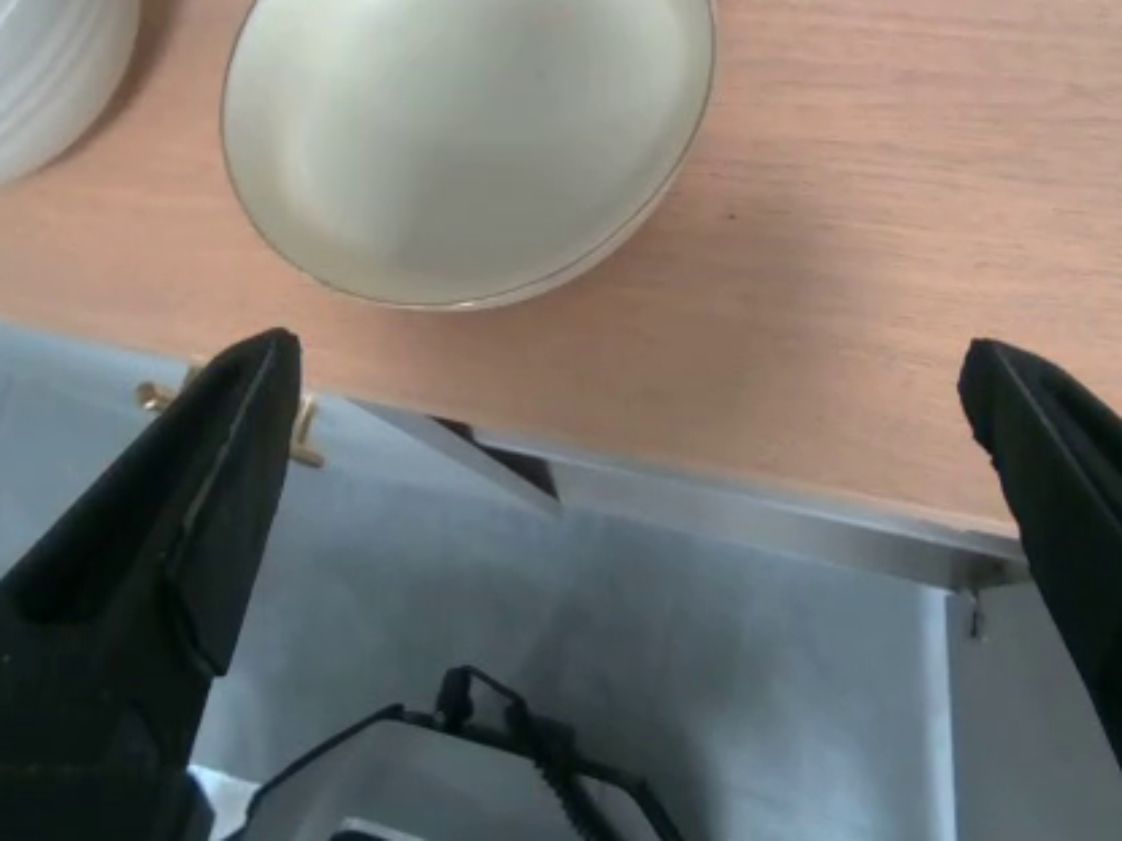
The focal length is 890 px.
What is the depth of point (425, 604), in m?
1.021
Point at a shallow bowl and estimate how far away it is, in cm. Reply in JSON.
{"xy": [469, 87], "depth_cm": 24.6}
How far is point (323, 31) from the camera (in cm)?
25.7
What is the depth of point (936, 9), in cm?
22.1
